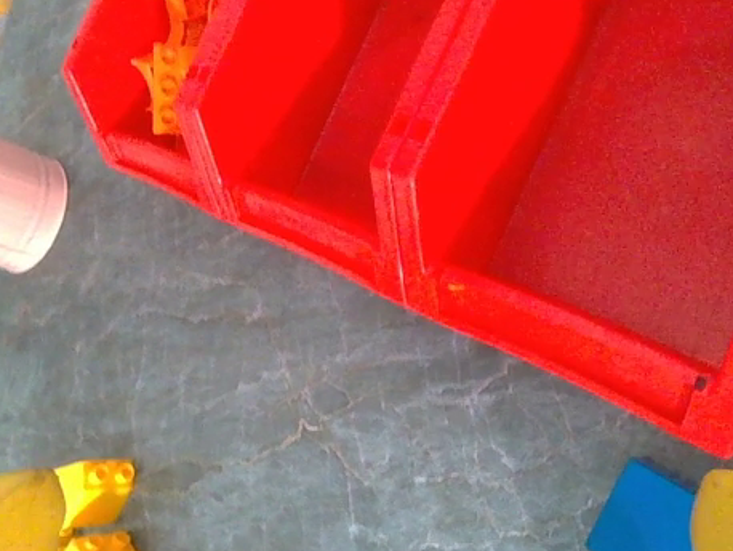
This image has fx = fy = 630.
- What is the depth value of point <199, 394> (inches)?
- About 13.5 inches
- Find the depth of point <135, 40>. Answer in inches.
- About 14.3 inches
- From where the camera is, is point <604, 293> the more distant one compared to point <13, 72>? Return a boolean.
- False
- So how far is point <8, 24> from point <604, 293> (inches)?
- About 23.9 inches
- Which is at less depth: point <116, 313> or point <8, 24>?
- Point <116, 313>
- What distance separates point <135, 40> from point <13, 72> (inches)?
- About 10.6 inches
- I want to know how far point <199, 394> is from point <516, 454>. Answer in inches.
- About 7.0 inches
